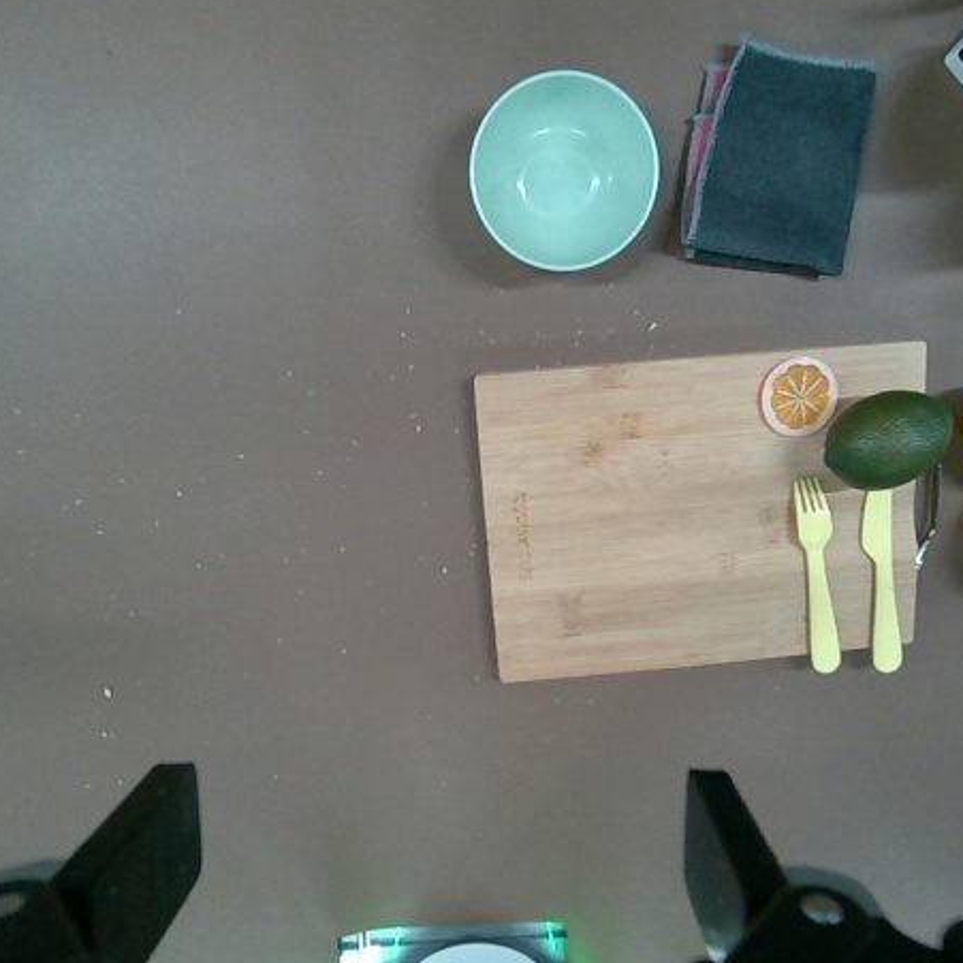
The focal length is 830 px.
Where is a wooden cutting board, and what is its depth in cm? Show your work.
Location: (635, 479)
Opposite edges: (699, 359), (723, 662)
Size in the image = √((723 − 699)² + (662 − 359)²) = 304 px
True size ≈ 23.5 cm
Depth = focal length × true size / size in the image = 830 × 23.5 / 304 = 64.2 cm
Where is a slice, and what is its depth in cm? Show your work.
Location: (801, 389)
Opposite edges: (799, 357), (799, 436)
Size in the image = 436 − 357 = 79 px
True size ≈ 5.7 cm
Depth = focal length × true size / size in the image = 830 × 5.7 / 79 = 59.9 cm
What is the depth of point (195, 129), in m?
0.553
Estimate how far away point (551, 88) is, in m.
0.520
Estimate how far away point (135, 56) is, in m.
0.541
